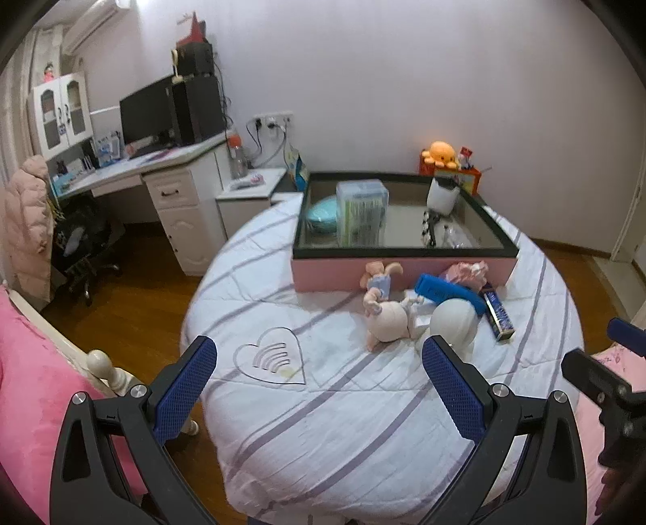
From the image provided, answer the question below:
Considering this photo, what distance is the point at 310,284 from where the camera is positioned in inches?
10.91

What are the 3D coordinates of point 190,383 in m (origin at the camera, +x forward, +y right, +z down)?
(0.080, -0.049, 0.046)

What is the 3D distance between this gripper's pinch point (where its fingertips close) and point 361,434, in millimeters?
106

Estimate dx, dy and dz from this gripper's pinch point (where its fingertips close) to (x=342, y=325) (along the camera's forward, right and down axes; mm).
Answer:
(114, 25, 25)

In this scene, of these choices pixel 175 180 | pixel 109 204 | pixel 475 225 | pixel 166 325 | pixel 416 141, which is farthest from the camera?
pixel 109 204

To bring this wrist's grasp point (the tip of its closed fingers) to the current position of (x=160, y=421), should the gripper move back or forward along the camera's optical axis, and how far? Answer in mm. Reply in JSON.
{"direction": "back", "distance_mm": 75}

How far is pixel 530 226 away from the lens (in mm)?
1402

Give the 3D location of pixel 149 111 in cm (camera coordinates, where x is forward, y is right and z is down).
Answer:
(105.5, -104.0, -95.7)

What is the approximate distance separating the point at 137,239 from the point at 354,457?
7.655 ft

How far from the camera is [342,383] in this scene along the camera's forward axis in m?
0.20

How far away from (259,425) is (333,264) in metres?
0.17

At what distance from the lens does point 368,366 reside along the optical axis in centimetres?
20.8

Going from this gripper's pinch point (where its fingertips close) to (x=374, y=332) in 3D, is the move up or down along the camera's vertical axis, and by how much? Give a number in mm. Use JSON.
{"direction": "down", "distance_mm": 26}

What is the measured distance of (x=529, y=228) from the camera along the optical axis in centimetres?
141.4

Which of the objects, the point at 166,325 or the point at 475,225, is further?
the point at 166,325

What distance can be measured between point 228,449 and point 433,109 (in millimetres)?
1573

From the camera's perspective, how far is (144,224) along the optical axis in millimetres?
1881

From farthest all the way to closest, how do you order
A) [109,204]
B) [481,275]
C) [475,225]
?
[109,204] > [475,225] > [481,275]

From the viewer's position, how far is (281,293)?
281 millimetres

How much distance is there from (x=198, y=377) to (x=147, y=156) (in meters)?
1.52

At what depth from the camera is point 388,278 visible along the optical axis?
23.6 cm

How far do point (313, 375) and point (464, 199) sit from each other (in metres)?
0.38

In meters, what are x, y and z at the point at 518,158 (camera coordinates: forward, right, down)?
(1.127, 1.328, -0.709)

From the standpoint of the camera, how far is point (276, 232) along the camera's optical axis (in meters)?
0.38

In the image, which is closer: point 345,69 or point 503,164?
point 345,69

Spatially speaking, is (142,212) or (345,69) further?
(142,212)

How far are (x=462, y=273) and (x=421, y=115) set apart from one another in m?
1.31
